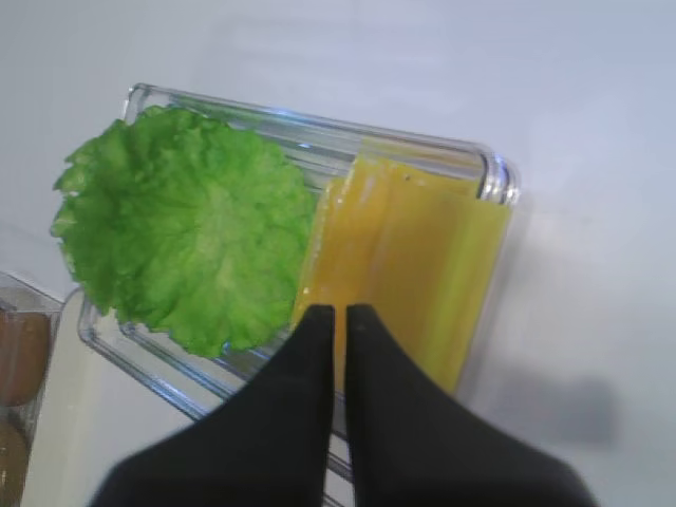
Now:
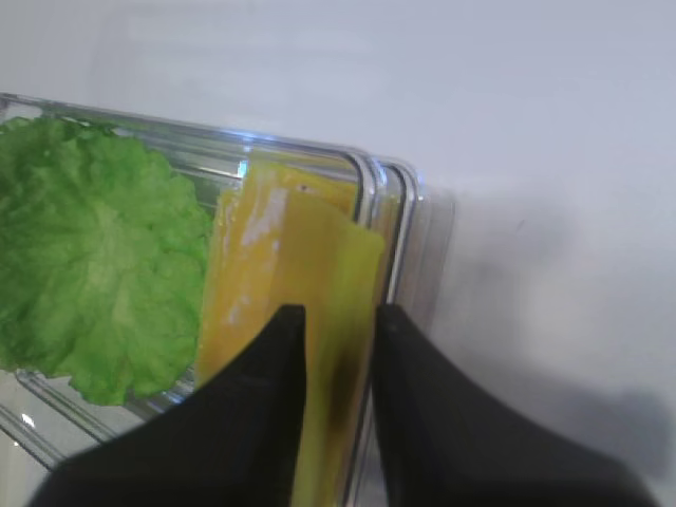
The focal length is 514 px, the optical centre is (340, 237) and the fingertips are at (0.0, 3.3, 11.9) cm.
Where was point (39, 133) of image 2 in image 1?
[171, 120]
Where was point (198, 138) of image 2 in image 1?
[308, 133]
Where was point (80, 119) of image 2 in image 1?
[202, 111]
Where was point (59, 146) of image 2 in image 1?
[186, 133]
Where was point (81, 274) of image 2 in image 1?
[190, 243]
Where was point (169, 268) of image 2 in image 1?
[271, 242]
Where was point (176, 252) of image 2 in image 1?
[279, 229]
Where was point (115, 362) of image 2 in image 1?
[215, 320]
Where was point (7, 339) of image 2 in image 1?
[123, 294]
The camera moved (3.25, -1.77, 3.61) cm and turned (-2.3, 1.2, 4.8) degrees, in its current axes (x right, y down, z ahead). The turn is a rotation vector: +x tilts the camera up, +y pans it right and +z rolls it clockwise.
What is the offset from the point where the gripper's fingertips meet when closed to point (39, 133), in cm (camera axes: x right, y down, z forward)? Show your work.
Match in image 1: (171, 120)
Lens distortion: small
With the camera's turn undone = (171, 120) rotated by (2.3, -1.2, -4.8) degrees = (147, 112)
Parallax in x = 147 - 39 = 108 px
Pixels from centre = 147 - 340 = -193 px
Depth = (focal length * move right - pixels from centre * move ahead) / parallax = (514 * 3.25 - (-193) * 3.61) / 108 = (1670.5 - (-696.73)) / 108 = 2367.23 / 108 = 21.9 cm
Right of the camera = (x - centre x) * depth / focal length = (39 - 340) * 21.9 / 514 = -12.8 cm
Down from the camera = (y - centre y) * depth / focal length = (133 - 237) * 21.9 / 514 = -4.4 cm
Offset = (right, down, depth) - fingertips = (-12.8, -4.4, 21.9) - (0.0, 3.3, 11.9) = (-12.8, -7.7, 10.0) cm
Between the fingers? no
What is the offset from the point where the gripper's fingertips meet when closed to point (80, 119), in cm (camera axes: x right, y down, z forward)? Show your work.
Match in image 1: (202, 111)
Lens distortion: small
With the camera's turn undone = (202, 111) rotated by (2.3, -1.2, -4.8) degrees = (178, 101)
Parallax in x = 178 - 80 = 98 px
Pixels from centre = 178 - 340 = -162 px
Depth = (focal length * move right - pixels from centre * move ahead) / parallax = (514 * 3.25 - (-162) * 3.61) / 98 = (1670.5 - (-584.82)) / 98 = 2255.32 / 98 = 23.0 cm
Right of the camera = (x - centre x) * depth / focal length = (80 - 340) * 23.0 / 514 = -11.6 cm
Down from the camera = (y - centre y) * depth / focal length = (119 - 237) * 23.0 / 514 = -5.3 cm
Offset = (right, down, depth) - fingertips = (-11.6, -5.3, 23.0) - (0.0, 3.3, 11.9) = (-11.6, -8.6, 11.1) cm
Between the fingers? no
